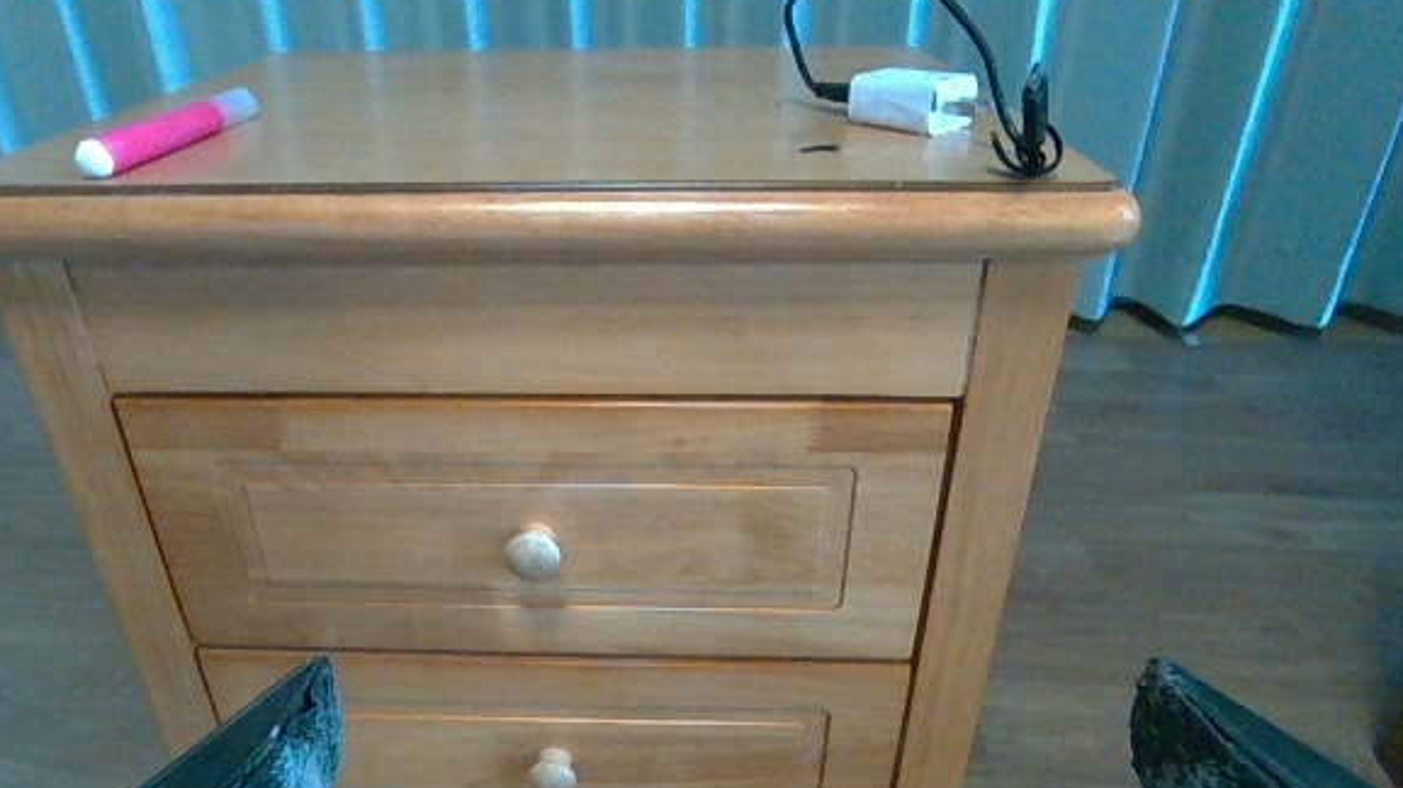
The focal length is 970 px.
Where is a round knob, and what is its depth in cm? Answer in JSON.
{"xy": [531, 550], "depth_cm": 44.0}
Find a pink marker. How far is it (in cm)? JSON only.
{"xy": [176, 130], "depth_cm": 42.7}
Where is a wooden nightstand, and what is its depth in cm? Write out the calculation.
Pixel: (558, 392)
Edge pixels: (7, 331), (1018, 533)
Apparent size = sqrt((1018 - 7)**2 + (533 - 331)**2) = 1031 px
True size ~ 45.4 cm
Depth = focal length * true size / apparent size = 970 * 45.4 / 1031 = 42.7 cm
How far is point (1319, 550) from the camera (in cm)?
98.8
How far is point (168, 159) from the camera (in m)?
0.414
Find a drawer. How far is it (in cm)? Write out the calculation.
Pixel: (322, 524)
Edge pixels: (155, 523), (933, 531)
Apparent size = sqrt((933 - 155)**2 + (531 - 523)**2) = 778 px
True size ~ 36.7 cm
Depth = focal length * true size / apparent size = 970 * 36.7 / 778 = 45.8 cm
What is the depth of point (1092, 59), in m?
1.283
